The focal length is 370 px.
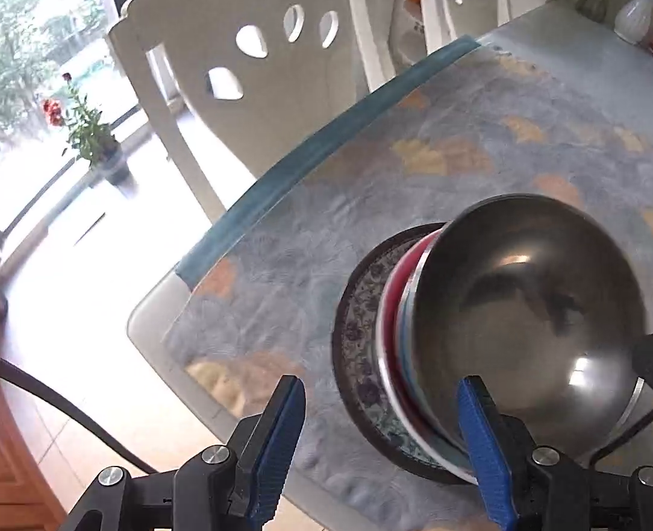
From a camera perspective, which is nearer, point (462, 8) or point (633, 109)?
point (633, 109)

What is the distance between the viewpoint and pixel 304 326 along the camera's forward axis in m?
0.254

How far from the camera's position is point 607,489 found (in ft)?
0.176

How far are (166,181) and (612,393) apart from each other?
1.466m

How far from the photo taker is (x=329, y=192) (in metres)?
0.306

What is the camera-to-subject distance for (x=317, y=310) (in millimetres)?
259

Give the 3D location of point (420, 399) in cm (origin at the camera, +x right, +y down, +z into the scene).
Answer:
(3.8, 5.6, 14.4)

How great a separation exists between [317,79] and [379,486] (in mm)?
468

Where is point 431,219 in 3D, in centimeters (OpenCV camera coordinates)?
(8.5, -3.8, 29.3)

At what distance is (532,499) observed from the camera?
59mm

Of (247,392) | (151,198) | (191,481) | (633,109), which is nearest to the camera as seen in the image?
(191,481)

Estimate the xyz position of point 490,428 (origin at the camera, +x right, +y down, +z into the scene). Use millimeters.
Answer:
(42, 42, 83)

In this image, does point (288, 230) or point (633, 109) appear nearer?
point (288, 230)

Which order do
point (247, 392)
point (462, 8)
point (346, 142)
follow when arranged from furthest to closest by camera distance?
point (462, 8) > point (346, 142) > point (247, 392)

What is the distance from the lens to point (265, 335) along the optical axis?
0.831 ft

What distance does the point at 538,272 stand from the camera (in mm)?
163

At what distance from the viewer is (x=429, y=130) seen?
1.125 feet

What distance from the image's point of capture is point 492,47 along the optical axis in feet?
1.444

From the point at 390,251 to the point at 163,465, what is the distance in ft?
3.205

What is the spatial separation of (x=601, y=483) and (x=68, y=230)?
64.83 inches

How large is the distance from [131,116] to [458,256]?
1753 millimetres

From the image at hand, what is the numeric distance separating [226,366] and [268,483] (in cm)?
17.9
